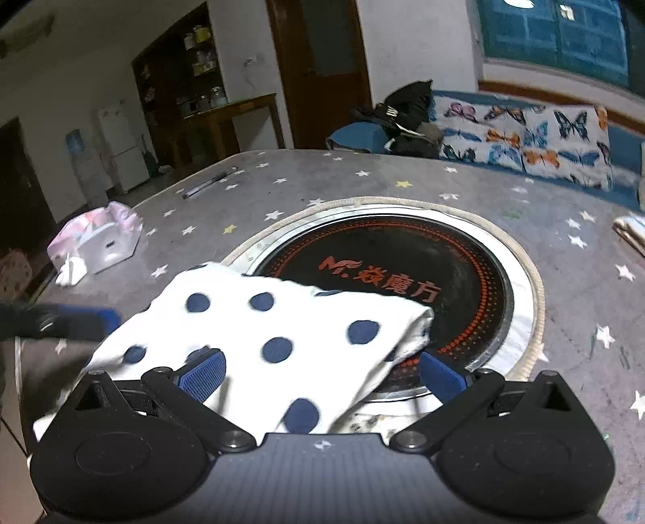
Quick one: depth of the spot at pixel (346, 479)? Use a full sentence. The estimated depth of the spot at pixel (346, 479) from the camera is 1.8 in.
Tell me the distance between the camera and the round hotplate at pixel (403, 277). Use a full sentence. The camera sees the round hotplate at pixel (403, 277) at a depth of 10.1 in.
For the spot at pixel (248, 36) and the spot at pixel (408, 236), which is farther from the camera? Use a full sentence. Depth comparison of the spot at pixel (248, 36) and the spot at pixel (408, 236): the farther is the spot at pixel (248, 36).
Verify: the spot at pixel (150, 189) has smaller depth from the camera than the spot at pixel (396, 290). no
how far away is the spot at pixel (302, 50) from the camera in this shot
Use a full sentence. Judging by eye, the spot at pixel (302, 50) is 82.5 in from the camera.
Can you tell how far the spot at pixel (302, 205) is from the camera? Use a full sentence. The spot at pixel (302, 205) has a depth from the camera of 15.6 in.
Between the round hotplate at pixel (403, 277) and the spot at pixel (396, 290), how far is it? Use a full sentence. A straight line from the spot at pixel (396, 290) to the round hotplate at pixel (403, 277) would be 0.7 in long.
